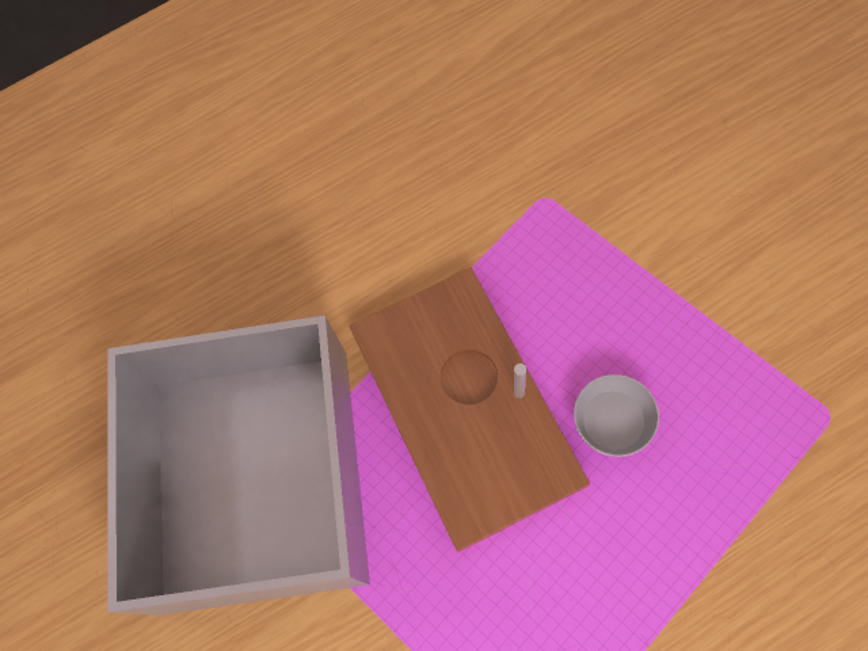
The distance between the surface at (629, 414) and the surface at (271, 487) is 30.4 centimetres.
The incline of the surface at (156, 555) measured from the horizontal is 88 deg.
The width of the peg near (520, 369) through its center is 0.9 centimetres.
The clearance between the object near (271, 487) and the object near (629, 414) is 18.3 centimetres.
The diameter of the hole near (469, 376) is 4.8 centimetres.
